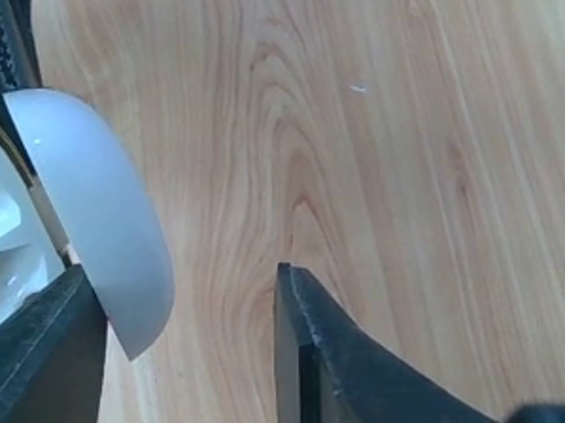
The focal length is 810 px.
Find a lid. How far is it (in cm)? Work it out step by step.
Pixel: (97, 214)
Endpoints: (47, 90), (162, 330)
Apparent size = √((162 − 47)² + (330 − 90)²) = 266 px
Physical size ≈ 4.4 cm
Distance from the camera = focal length × physical size / apparent size = 810 × 4.4 / 266 = 13.4 cm
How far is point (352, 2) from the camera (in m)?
0.377
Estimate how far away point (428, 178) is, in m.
0.348
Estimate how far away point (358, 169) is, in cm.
35.3
